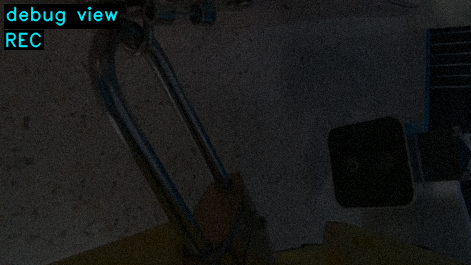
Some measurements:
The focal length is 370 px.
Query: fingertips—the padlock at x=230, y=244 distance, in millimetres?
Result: approx. 18 millimetres
